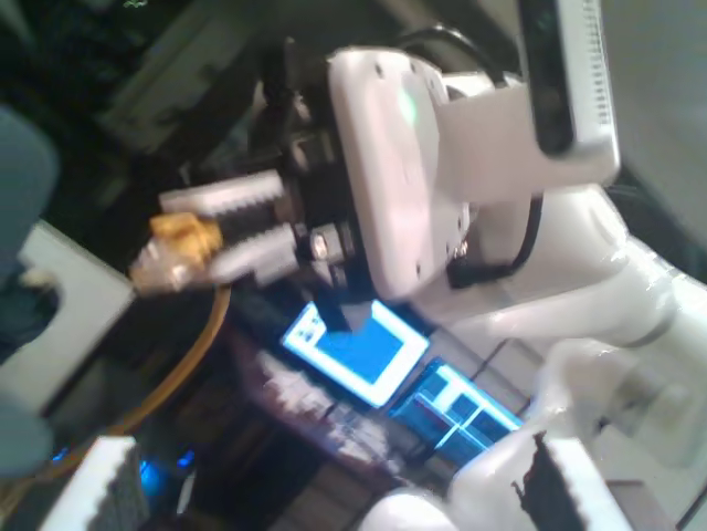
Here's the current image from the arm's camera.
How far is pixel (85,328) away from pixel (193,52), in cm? I get 128.2 cm.
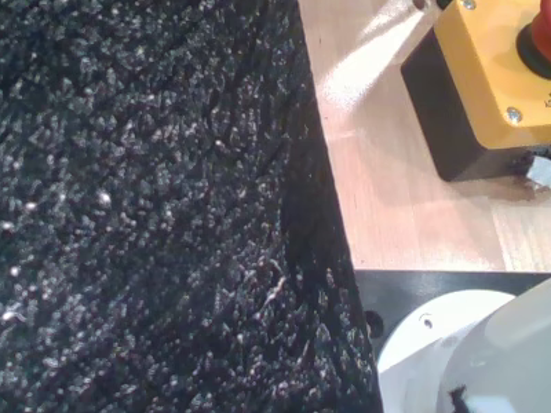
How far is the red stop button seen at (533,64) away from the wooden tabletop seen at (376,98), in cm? I get 7.8 cm.
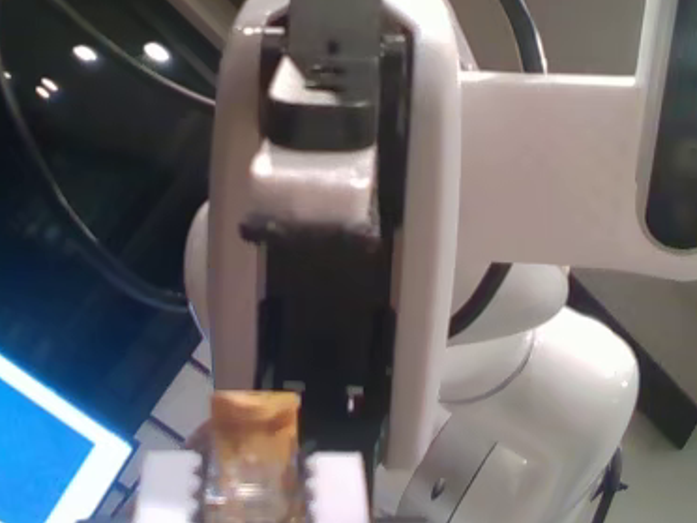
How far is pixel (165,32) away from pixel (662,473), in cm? I get 191.9 cm.
